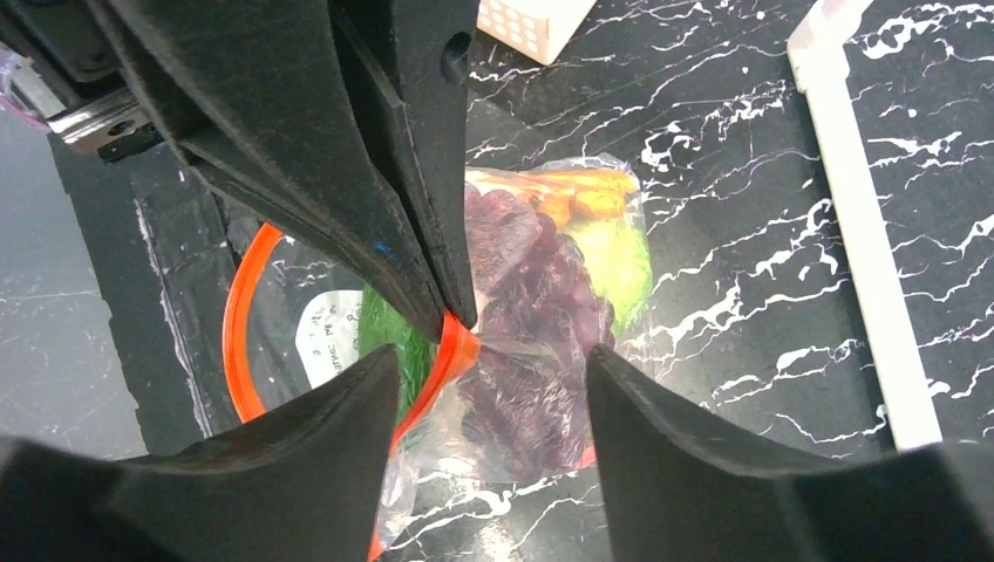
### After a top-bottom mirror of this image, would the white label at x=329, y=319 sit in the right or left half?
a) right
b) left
b) left

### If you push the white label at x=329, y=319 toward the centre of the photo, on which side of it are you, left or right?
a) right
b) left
b) left

